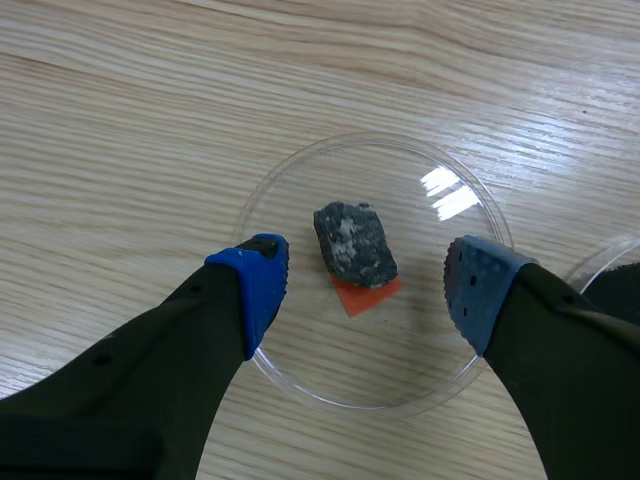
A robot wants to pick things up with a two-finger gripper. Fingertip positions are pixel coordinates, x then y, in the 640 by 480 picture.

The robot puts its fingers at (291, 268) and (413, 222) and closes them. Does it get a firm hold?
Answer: Yes

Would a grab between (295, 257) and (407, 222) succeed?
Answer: Yes

